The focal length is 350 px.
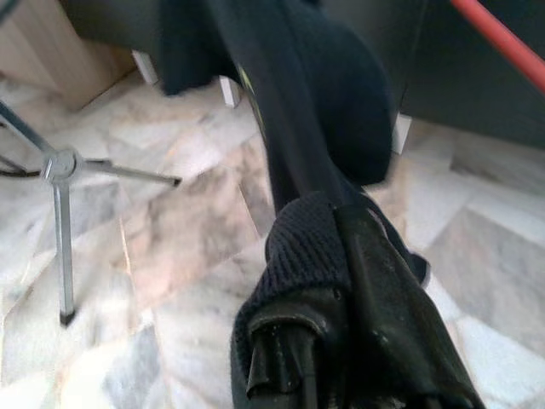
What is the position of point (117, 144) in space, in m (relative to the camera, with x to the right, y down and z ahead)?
(-0.532, -0.193, 1.162)

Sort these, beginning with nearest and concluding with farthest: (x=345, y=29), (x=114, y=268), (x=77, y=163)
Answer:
(x=345, y=29)
(x=77, y=163)
(x=114, y=268)

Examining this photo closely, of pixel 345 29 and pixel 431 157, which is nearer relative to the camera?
pixel 345 29

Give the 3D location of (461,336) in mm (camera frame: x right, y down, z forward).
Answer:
(383, 277, 701)

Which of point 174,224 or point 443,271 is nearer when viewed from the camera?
point 443,271

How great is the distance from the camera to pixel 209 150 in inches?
43.22

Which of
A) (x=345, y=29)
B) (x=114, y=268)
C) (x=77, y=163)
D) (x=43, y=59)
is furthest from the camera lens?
(x=43, y=59)

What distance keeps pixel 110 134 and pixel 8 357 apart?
726 mm

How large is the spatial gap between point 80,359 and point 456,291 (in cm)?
84.4

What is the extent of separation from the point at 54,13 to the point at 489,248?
1.46 meters

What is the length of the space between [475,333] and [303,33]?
76.0 centimetres

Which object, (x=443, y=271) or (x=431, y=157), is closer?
(x=443, y=271)

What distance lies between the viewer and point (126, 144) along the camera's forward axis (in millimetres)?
1157

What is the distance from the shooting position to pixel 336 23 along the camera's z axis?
16.5 centimetres

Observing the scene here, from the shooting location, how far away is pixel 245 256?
85.9 centimetres

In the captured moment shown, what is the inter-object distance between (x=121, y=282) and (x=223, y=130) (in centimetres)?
56.7

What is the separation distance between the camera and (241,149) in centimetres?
108.5

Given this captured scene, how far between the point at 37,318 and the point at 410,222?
3.099 ft

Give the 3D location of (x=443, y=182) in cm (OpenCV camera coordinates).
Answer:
(45.7, -5.0, 92.9)

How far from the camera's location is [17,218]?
1020mm

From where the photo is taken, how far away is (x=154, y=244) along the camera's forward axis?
0.91 meters

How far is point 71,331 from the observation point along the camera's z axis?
2.600 ft

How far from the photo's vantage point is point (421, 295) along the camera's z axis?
0.208ft
